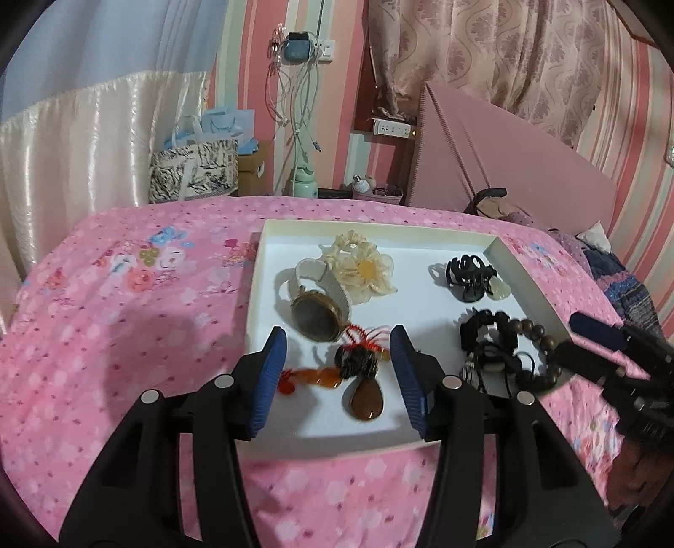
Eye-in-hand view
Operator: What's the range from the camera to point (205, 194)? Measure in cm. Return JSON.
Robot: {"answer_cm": 56}
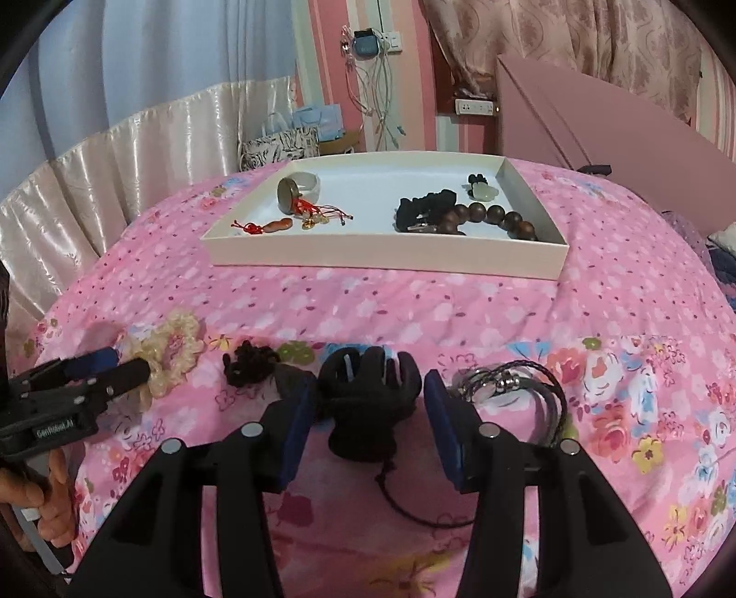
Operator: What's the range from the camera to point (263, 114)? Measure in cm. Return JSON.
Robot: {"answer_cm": 83}
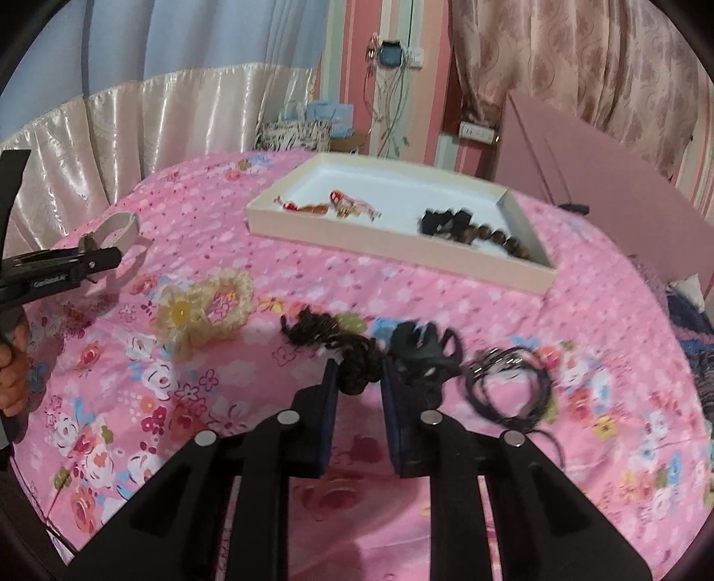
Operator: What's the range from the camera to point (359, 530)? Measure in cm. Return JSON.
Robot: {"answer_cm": 9}
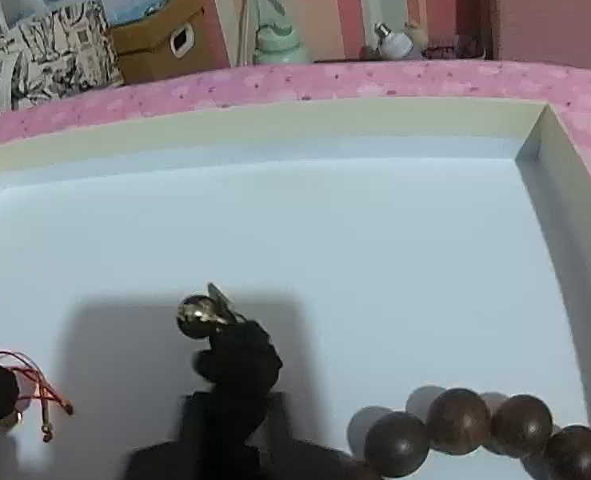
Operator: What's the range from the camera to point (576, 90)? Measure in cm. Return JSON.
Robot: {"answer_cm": 27}
